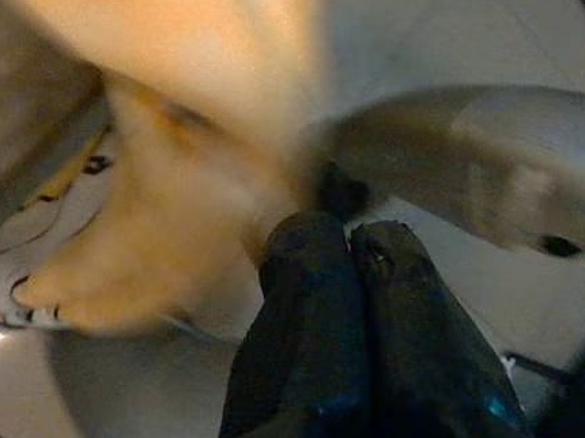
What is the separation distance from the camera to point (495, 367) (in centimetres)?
6.5

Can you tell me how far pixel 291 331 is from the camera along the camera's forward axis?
65 mm

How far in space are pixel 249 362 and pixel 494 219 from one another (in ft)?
0.967

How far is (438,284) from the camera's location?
7.6cm

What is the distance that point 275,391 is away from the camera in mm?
60

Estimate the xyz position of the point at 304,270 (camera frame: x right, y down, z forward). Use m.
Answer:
(0.002, 0.007, 0.075)

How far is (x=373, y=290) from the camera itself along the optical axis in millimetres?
75

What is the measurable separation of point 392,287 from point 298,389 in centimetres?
2.1

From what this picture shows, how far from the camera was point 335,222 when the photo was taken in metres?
0.094

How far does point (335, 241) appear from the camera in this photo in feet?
0.275

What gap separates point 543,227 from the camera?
304 millimetres

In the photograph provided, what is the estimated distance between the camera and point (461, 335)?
66mm

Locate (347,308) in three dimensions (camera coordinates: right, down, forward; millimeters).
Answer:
(7, 11, 69)

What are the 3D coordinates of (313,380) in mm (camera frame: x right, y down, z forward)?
(2, 17, 59)
